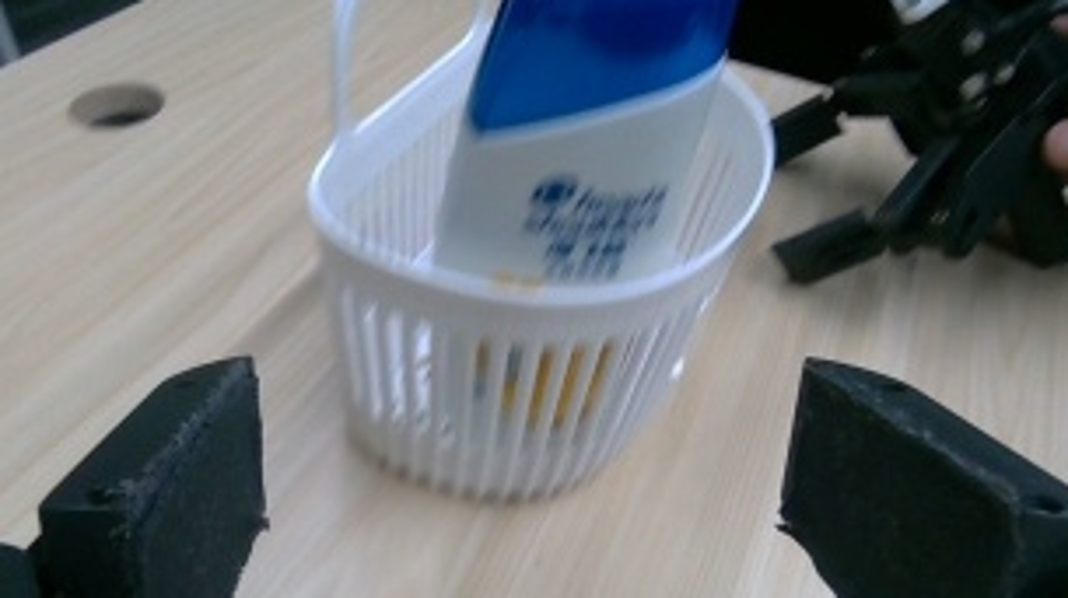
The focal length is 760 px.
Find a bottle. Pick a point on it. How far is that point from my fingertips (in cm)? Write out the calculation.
Where the fingertips would meet: pixel (523, 403), depth ≈ 11.4 cm
Bottle: pixel (583, 162), depth ≈ 16.7 cm
Forward = object depth - fingertip depth = 16.7 - 11.4 = 5.3 cm
Right of the fingertips ≈ 1.8 cm
Down from the fingertips ≈ -5.0 cm
Straight-line distance = √(forward² + right² + down²) = √(5.3² + 1.8² + (-5.0)²) = 7.5 cm
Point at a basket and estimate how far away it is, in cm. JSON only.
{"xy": [541, 407], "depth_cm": 21.7}
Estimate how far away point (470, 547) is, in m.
0.245
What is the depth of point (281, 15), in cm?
49.3
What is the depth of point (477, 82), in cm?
16.7
